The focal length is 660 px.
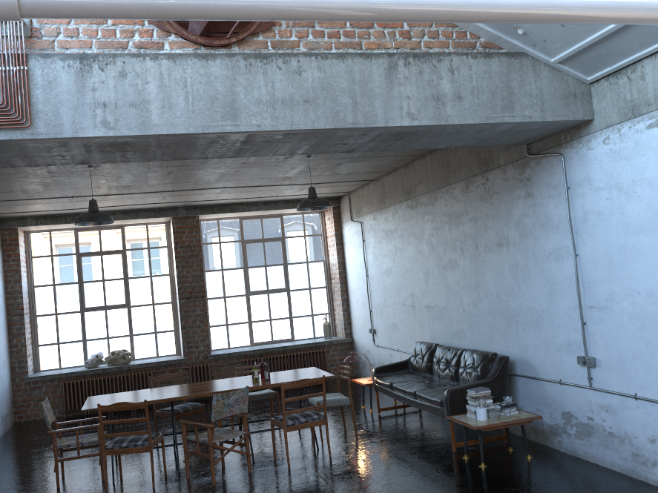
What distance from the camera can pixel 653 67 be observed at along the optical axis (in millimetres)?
5639

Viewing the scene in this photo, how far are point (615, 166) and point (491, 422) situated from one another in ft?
9.55

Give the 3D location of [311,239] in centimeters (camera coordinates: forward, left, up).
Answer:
(1499, 41, 15)

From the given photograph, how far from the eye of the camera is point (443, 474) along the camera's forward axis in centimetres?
690

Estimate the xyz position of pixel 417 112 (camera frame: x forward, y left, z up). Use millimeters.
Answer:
(5879, -786, 1197)

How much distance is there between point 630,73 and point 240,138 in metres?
3.50

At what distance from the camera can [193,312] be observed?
1337 cm

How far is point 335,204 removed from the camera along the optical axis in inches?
563

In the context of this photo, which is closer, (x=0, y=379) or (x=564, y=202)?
(x=564, y=202)

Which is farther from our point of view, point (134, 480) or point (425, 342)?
point (425, 342)

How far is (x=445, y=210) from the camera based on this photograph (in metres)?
9.55

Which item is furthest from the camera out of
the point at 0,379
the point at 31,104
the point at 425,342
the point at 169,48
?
the point at 0,379

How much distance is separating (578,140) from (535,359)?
102 inches

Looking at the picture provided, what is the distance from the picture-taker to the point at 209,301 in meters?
14.2

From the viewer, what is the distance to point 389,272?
1187cm

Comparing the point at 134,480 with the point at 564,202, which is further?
the point at 134,480

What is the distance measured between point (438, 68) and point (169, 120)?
246 centimetres

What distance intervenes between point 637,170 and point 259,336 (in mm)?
9951

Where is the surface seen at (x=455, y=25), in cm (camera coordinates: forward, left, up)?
(617, -119, 207)

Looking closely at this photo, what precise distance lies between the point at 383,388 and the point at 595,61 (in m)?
5.56

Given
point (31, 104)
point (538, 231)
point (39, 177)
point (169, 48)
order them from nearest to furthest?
point (31, 104) < point (169, 48) < point (538, 231) < point (39, 177)

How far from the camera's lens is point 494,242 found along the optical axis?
8.34 m

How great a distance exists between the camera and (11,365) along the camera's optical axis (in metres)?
12.4
